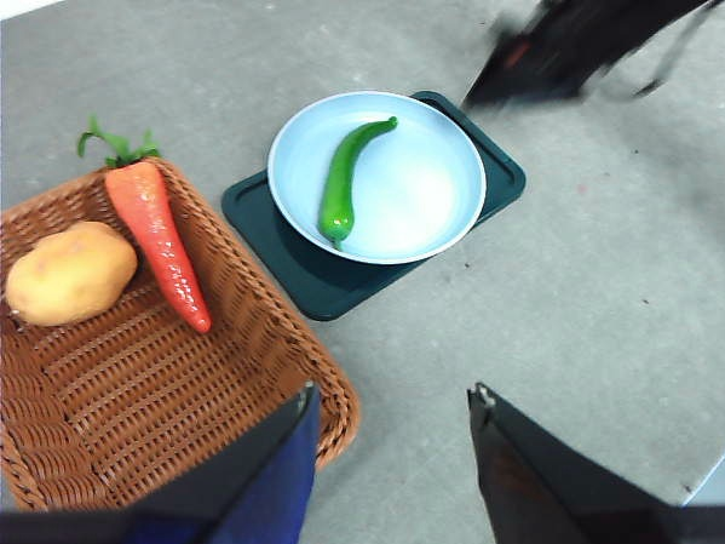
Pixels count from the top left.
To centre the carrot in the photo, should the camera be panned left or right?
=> left
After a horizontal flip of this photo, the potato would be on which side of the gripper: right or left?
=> right
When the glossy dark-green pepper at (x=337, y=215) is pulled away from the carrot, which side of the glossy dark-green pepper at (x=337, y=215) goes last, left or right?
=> left
